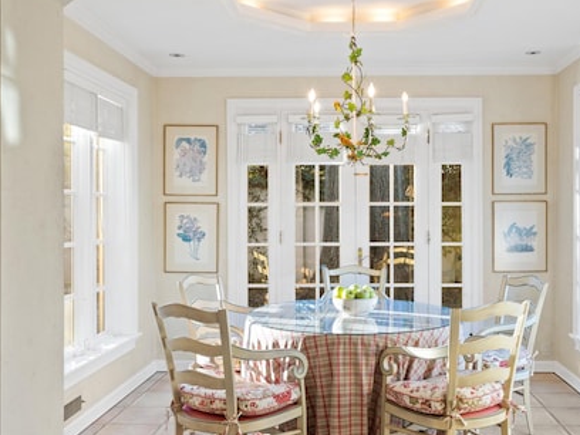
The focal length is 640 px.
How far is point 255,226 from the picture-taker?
561 centimetres

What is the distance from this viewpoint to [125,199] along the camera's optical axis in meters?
5.10

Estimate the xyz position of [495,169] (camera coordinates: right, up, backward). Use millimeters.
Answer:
(1757, 408, -5339)

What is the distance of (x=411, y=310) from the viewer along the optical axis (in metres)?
3.91

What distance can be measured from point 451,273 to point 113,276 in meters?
2.77

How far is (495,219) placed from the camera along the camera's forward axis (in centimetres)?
534

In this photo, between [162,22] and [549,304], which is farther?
[549,304]

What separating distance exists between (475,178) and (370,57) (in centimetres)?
136

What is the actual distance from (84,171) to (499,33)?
3.05 m

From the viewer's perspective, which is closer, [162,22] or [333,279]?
[162,22]

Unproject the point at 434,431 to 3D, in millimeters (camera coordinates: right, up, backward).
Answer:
(758, -1124, -3297)

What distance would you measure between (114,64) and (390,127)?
224cm

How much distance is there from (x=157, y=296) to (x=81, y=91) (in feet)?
6.66

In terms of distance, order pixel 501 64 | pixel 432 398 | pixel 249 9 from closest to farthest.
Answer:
pixel 432 398
pixel 249 9
pixel 501 64

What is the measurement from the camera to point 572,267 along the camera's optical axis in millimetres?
4854

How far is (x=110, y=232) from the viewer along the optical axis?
506 cm

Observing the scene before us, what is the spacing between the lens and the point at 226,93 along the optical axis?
5.61 m

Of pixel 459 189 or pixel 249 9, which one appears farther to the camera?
pixel 459 189

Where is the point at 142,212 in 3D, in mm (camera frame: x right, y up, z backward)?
(-1196, 40, -5390)

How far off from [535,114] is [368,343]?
313 cm

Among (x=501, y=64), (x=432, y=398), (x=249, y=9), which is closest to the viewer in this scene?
(x=432, y=398)

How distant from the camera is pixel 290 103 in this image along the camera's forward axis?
18.1 ft

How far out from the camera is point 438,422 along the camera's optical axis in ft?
9.46
